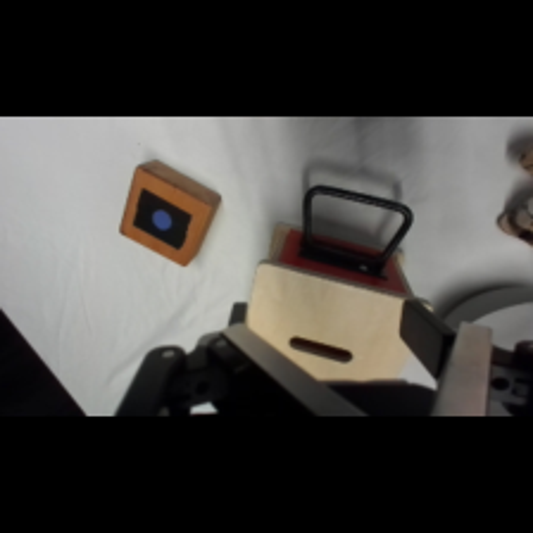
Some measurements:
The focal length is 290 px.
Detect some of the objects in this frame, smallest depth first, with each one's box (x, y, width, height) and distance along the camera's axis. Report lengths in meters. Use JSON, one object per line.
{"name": "light wooden box", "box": [247, 224, 167, 159], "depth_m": 0.262}
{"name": "white round object", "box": [445, 288, 88, 50], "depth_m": 0.307}
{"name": "orange wooden block", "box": [121, 162, 100, 104], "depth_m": 0.321}

